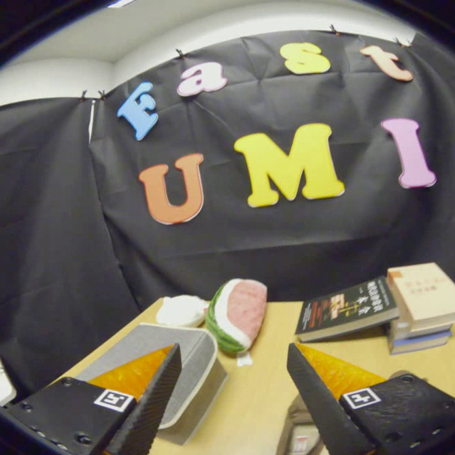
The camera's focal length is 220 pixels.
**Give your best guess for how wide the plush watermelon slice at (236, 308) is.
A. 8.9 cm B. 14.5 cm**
B

